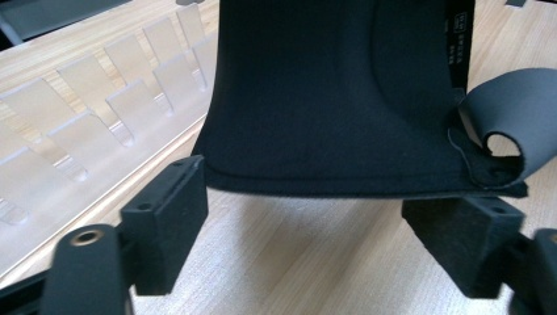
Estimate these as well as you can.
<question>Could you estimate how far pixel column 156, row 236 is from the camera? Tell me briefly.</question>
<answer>2.5 in from the camera.</answer>
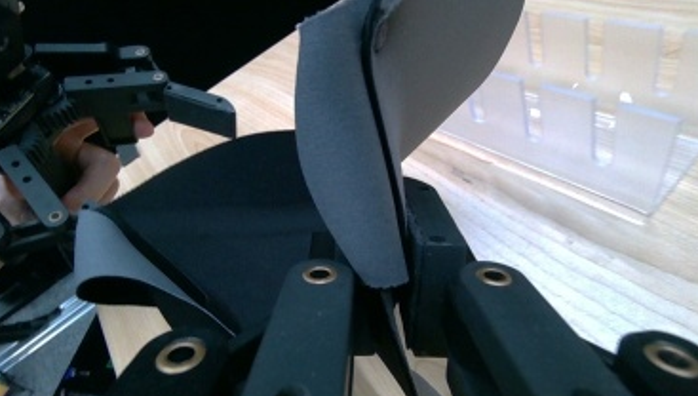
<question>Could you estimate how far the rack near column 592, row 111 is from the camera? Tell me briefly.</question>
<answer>8.2 in from the camera.</answer>
